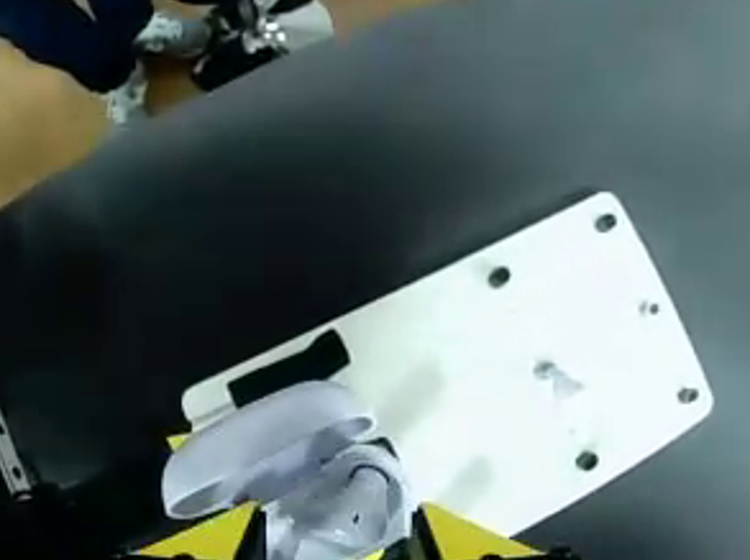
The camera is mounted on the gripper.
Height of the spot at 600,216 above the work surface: 1.6 centimeters.
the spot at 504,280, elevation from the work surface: 1.6 centimeters.
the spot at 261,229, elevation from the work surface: 0.0 centimeters.
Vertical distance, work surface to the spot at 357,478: 19.5 centimeters.
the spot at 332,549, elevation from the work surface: 19.6 centimeters.
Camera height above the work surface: 31.5 centimeters.
